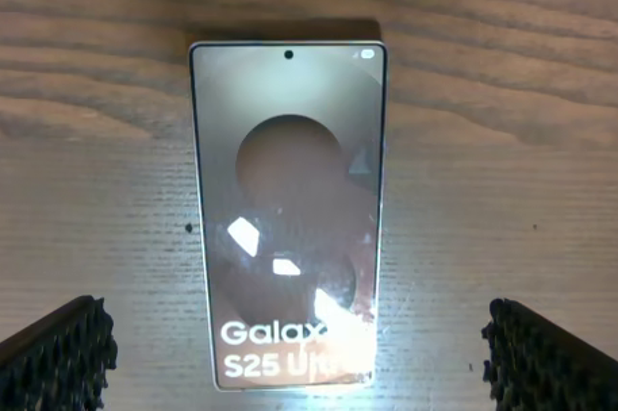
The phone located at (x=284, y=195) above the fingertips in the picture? yes
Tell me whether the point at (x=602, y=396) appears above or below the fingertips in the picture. below
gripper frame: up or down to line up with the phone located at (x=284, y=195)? down
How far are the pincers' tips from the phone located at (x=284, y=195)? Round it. 10 centimeters
